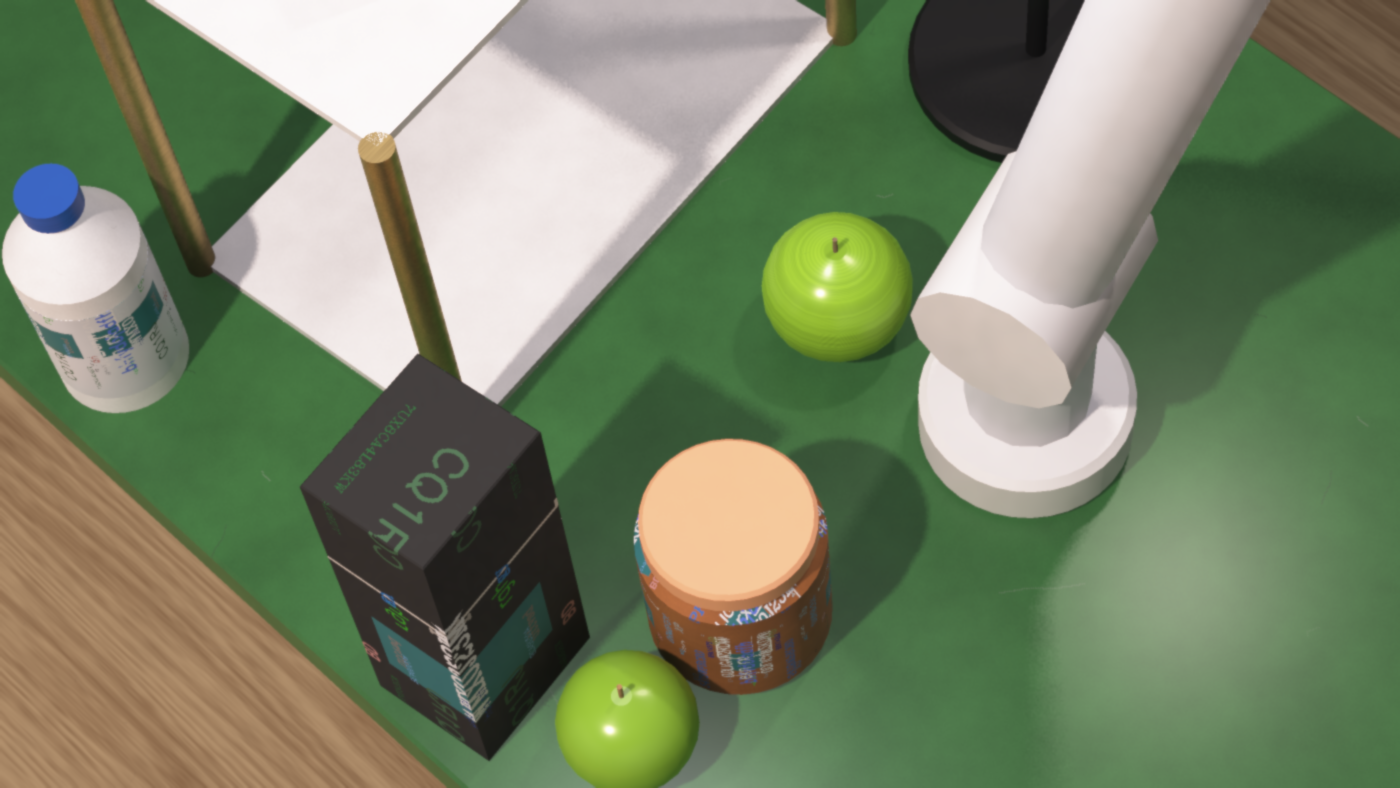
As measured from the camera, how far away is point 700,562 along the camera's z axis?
50.78 inches

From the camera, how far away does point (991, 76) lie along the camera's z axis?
1513 millimetres

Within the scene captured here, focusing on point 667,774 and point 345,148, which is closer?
point 667,774

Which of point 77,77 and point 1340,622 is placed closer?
point 1340,622

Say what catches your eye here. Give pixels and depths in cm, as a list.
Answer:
- jar [734,566]: 128.8 cm

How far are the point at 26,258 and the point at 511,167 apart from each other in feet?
0.875

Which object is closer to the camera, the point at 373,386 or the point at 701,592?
the point at 701,592

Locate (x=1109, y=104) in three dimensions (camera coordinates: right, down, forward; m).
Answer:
(0.154, -0.109, 1.109)

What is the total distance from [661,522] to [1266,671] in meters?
0.293

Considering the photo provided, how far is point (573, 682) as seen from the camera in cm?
132.4

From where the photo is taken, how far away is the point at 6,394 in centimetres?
236.6

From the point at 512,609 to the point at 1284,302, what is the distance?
1.409ft

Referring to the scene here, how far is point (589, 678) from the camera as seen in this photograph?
1.318m

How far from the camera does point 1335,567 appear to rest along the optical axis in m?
1.381

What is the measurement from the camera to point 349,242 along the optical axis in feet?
4.921

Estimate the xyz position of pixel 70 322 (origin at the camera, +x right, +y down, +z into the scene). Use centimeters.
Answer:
(-29.7, -3.4, 138.9)

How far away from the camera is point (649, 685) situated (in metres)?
1.312

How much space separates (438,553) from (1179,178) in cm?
49.5
